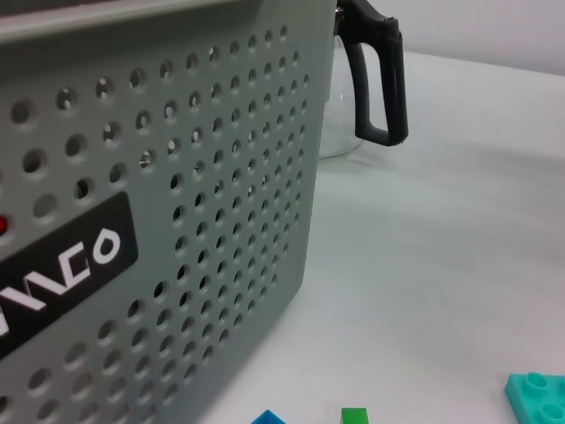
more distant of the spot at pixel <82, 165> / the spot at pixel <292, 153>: The spot at pixel <292, 153>
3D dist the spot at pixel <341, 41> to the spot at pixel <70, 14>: 34.1 centimeters
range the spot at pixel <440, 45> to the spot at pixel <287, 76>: 63.7 centimeters
